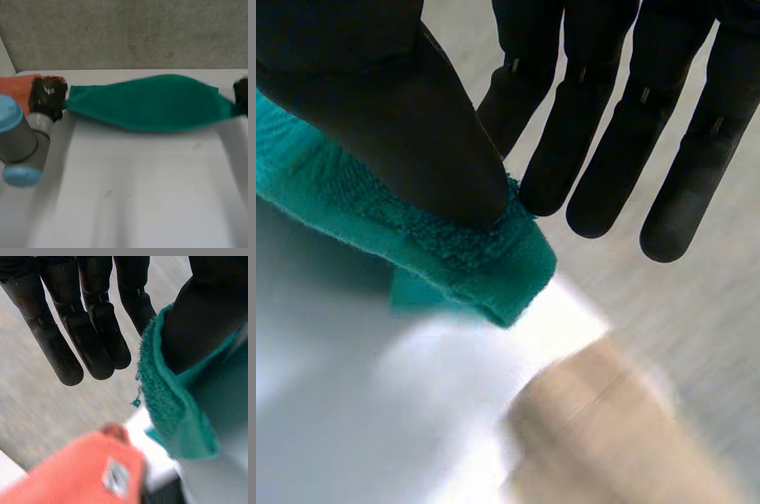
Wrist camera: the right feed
### So how far away from us is the beige cloth seen at (x=626, y=431) in this picture (centimetres)?
roughly 24.8 cm

### So how far away from us is point (x=470, y=422) in this picture (centimetres)?
roughly 27.6 cm

### So how far away from us is point (x=608, y=398) in this picture (centimetres)?
roughly 27.0 cm

### So how far away from us is point (x=468, y=405) in this picture (centimetres)?
roughly 28.7 cm

### So how far away from us is point (x=396, y=399) in this picture (centimetres)?
roughly 25.0 cm

